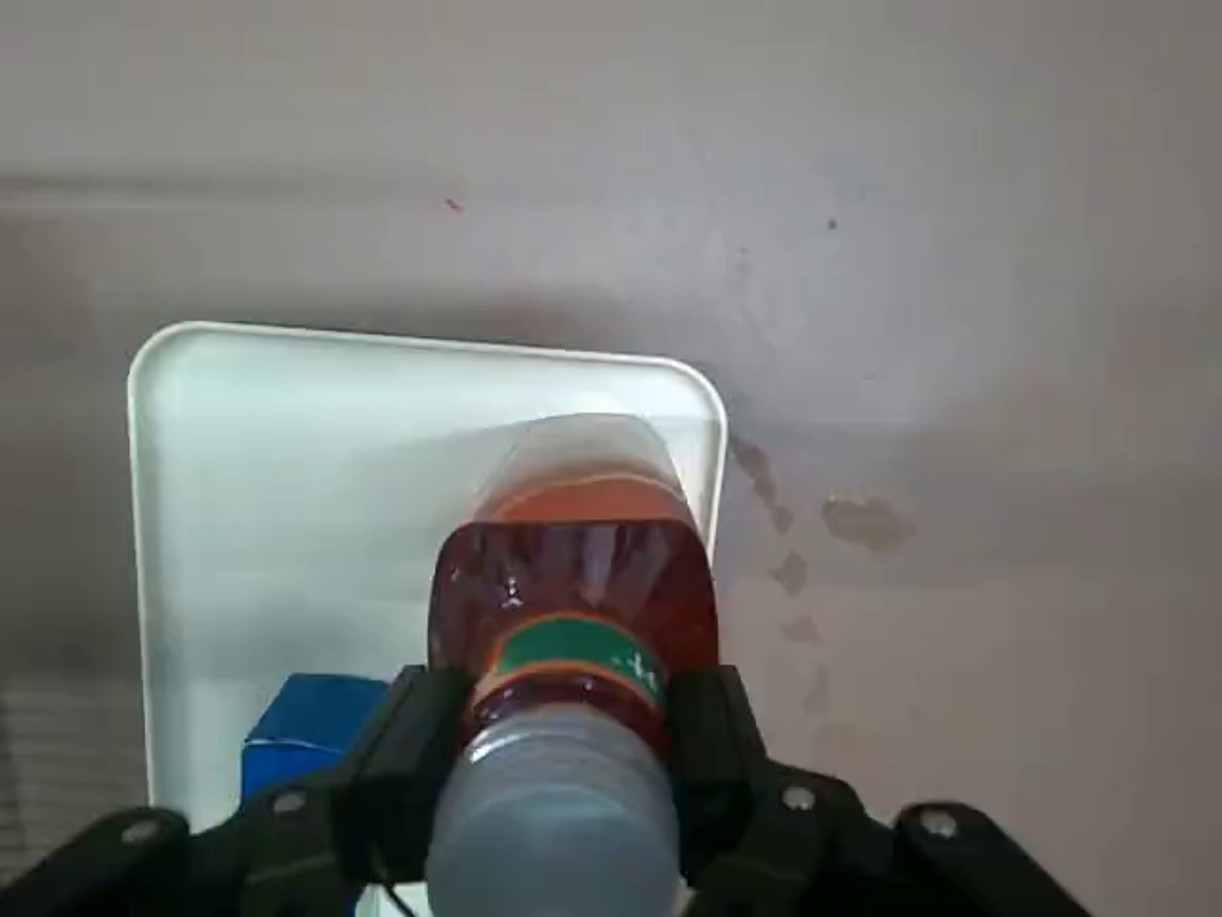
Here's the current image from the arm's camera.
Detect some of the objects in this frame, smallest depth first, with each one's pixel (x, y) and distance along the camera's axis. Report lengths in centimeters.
- blue box: [312, 721]; 32.4 cm
- white tray: [296, 493]; 34.2 cm

